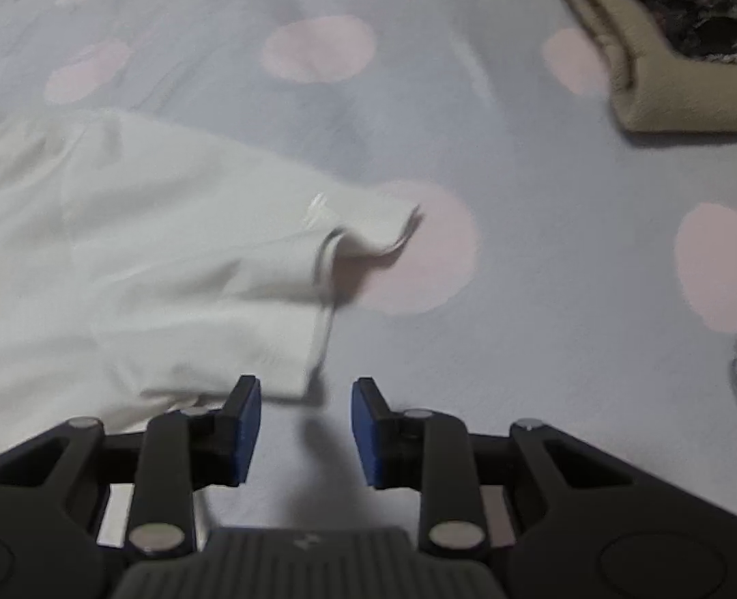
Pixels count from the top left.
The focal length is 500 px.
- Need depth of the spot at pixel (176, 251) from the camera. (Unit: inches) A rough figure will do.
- 10 in
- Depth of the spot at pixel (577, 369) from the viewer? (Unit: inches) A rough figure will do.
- 8 in
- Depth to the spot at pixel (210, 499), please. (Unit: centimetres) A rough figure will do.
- 20 cm
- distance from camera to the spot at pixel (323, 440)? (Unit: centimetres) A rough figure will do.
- 20 cm
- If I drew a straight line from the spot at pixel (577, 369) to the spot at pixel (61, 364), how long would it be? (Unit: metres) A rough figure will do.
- 0.24 m
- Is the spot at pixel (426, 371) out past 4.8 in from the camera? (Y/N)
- Y
